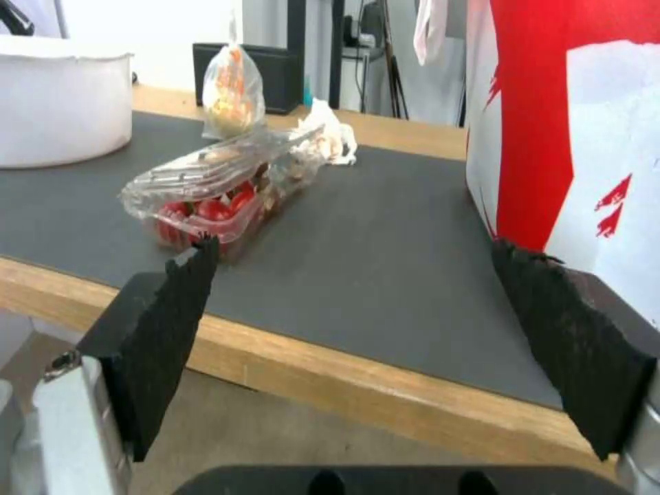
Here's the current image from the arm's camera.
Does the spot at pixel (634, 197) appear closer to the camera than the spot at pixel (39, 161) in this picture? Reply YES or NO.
YES

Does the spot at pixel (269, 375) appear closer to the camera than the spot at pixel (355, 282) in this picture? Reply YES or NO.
YES

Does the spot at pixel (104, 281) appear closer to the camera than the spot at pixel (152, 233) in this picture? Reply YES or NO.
YES

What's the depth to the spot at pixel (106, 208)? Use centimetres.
32.0

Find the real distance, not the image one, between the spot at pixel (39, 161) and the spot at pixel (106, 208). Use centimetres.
12.9

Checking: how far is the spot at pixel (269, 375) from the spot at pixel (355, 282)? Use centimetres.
9.0

